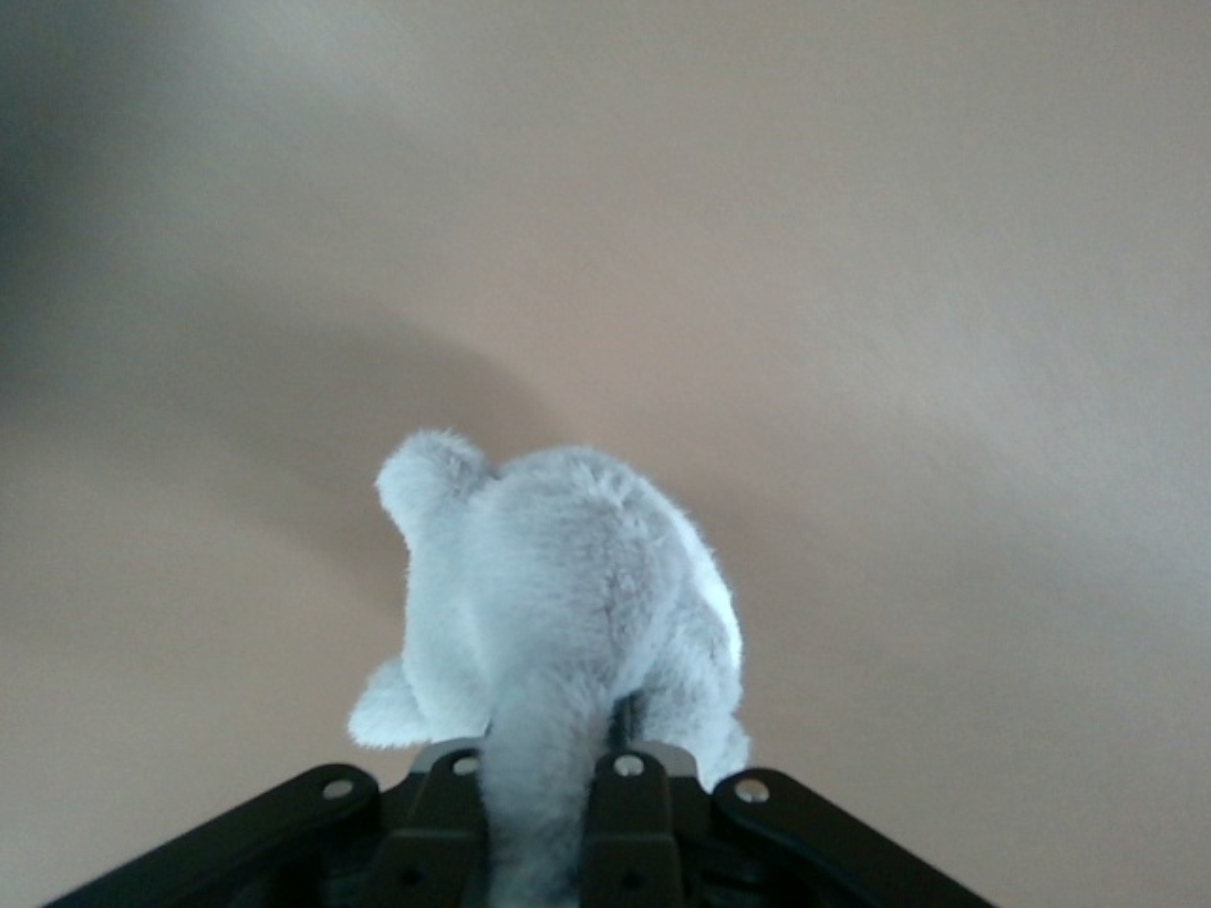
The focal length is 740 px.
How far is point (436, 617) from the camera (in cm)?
17.7
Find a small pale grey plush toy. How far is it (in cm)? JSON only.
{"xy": [570, 594], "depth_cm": 15.3}
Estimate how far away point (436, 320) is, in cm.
26.1
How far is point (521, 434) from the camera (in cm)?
27.3
